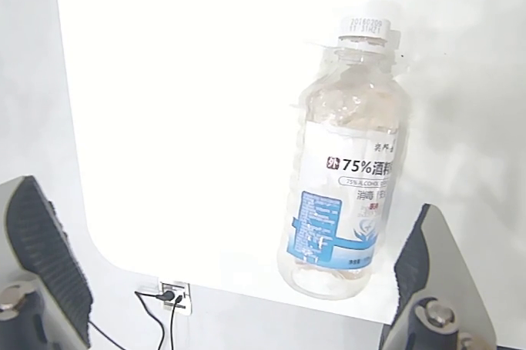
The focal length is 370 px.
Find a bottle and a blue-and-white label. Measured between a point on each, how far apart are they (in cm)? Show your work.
Bottle: pixel (353, 108), depth ≈ 21.2 cm
Blue-and-white label: pixel (346, 168), depth ≈ 21.9 cm
Gap across the image ≈ 3.4 cm
Depth gap = 21.9 - 21.2 = 0.7 cm
Distance = √(gap across the image² + depth gap²) = √(3.4² + 0.7²) = 3.5 cm
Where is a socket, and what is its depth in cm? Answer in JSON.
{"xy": [182, 308], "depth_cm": 115.0}
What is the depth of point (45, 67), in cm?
118.0
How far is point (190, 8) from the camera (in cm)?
29.4
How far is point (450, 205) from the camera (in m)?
0.26
